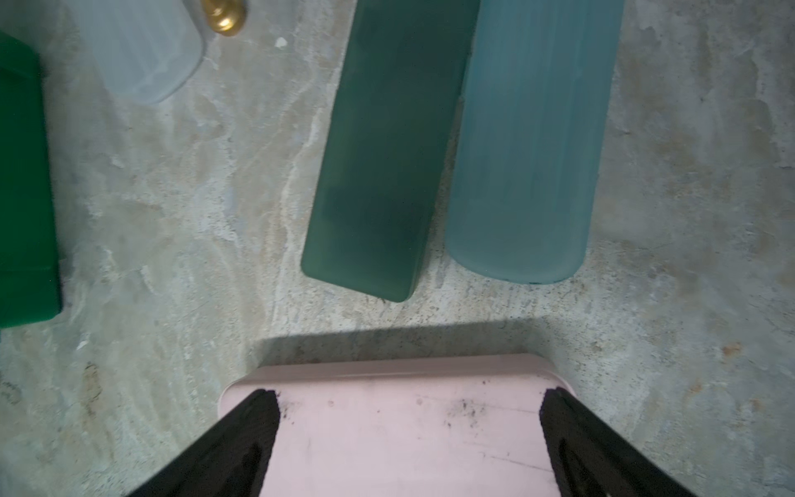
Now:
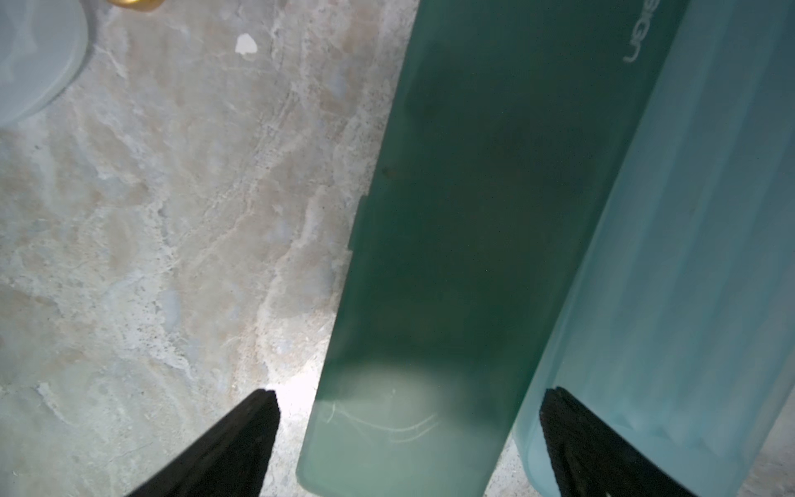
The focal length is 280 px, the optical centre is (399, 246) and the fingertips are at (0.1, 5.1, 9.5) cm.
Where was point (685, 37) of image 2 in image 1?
out of view
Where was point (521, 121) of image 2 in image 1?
[416, 38]
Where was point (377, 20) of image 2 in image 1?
[347, 18]
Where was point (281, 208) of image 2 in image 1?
[297, 125]
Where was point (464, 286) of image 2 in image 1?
[395, 130]
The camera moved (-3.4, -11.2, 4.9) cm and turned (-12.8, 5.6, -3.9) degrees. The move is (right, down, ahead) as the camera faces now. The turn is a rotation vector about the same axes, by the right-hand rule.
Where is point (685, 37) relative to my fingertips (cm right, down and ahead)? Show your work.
In image 1: out of view, so can't triangulate
Depth by eye ≈ 8.4 cm
Right of the camera ≈ 8.6 cm
Down from the camera ≈ -5.9 cm
From the fingertips = (right, down, depth) − fingertips = (8.6, -5.9, 8.4) − (0.1, 5.1, 9.5) = (8.5, -11.0, -1.1) cm
Between the fingers? no
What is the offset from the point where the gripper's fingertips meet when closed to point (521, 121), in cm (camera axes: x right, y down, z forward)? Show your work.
In image 1: (416, 38)
Lens distortion: small, but non-square pixels can throw off triangulation
Depth by eye ≈ 8.7 cm
Right of the camera ≈ 3.8 cm
Down from the camera ≈ -3.6 cm
From the fingertips = (right, down, depth) − fingertips = (3.8, -3.6, 8.7) − (0.1, 5.1, 9.5) = (3.7, -8.7, -0.8) cm
Between the fingers? no
